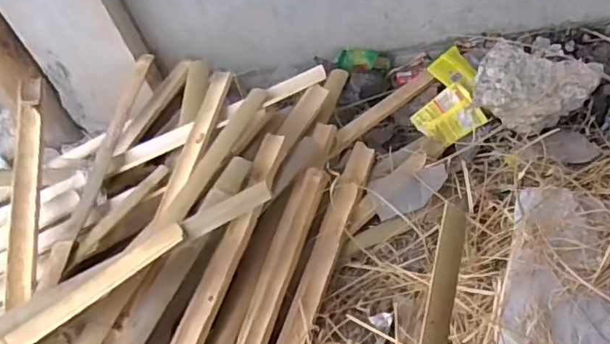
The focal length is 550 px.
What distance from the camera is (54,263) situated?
851 mm

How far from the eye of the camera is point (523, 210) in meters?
0.774

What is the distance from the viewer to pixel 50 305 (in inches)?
30.69

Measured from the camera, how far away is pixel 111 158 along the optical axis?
0.991m

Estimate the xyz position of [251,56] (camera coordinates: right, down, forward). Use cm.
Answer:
(-9.5, -23.0, 118.3)

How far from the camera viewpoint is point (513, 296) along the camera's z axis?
0.701m

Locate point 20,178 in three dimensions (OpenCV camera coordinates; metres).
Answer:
(-0.398, 0.013, 0.920)

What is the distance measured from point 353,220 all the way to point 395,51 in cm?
41.4

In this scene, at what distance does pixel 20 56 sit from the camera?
111.4cm

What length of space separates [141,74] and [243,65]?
0.194 m

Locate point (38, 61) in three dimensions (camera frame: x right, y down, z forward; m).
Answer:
(-0.454, -0.191, 1.128)

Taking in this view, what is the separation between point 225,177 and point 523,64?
569 mm

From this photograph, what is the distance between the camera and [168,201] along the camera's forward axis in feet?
2.914

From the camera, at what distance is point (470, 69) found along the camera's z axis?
1081mm

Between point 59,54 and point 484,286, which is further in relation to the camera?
point 59,54

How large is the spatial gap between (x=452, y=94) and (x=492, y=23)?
0.603 feet

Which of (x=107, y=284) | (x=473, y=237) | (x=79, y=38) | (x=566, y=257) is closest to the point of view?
(x=566, y=257)

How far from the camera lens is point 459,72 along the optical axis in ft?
3.560

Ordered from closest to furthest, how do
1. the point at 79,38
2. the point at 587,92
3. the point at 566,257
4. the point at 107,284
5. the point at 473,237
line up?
the point at 566,257, the point at 107,284, the point at 473,237, the point at 587,92, the point at 79,38

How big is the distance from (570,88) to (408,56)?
349 millimetres

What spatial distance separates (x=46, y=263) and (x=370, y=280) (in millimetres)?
459

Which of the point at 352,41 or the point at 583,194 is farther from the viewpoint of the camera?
the point at 352,41

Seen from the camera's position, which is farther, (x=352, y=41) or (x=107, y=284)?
(x=352, y=41)
